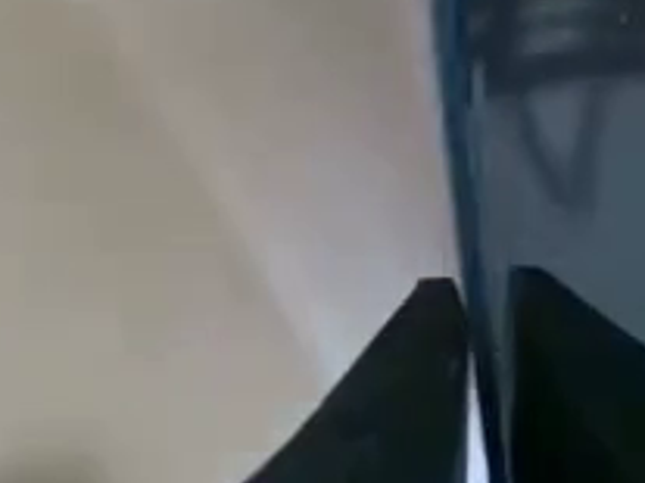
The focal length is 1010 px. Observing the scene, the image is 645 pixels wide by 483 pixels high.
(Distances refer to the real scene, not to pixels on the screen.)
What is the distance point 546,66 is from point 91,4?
71mm

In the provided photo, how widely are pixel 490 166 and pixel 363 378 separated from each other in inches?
3.41

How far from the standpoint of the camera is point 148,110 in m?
0.16

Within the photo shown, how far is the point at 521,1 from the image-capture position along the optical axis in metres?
0.15

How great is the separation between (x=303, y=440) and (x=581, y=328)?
0.03m

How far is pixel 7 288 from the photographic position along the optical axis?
0.555 feet

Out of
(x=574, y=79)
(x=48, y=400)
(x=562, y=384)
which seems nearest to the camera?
(x=562, y=384)

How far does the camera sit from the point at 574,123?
15.9cm

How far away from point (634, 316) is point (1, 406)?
0.11 metres

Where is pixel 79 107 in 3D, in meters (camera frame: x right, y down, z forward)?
(-0.038, -0.021, 0.158)

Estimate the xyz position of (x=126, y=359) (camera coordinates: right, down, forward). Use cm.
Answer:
(-3.3, 2.0, 17.5)

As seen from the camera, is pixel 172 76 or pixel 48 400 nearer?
pixel 172 76

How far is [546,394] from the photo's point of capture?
80 mm

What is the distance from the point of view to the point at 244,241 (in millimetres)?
167

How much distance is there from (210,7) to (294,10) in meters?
0.01

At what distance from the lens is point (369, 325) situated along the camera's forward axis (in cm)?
17.4

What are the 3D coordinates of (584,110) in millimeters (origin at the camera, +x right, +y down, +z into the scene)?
(42, -21, 158)

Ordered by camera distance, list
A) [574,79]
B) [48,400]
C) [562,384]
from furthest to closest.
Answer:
[48,400] > [574,79] > [562,384]

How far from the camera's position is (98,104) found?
0.16 meters

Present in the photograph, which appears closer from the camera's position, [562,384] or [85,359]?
[562,384]

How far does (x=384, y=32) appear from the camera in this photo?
155 mm
